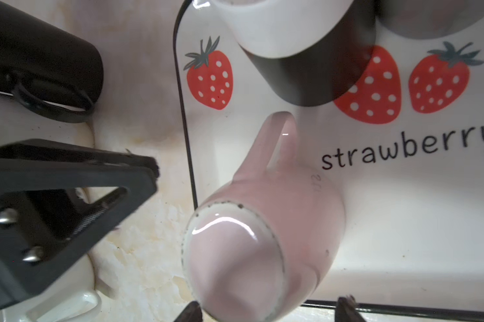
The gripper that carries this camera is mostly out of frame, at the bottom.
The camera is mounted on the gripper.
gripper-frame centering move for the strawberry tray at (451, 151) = right by 12.2 cm, then up by 4.2 cm
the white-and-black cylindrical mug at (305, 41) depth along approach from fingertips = 5.8 cm
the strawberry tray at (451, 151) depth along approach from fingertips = 7.4 cm
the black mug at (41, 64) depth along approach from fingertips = 19.4 cm
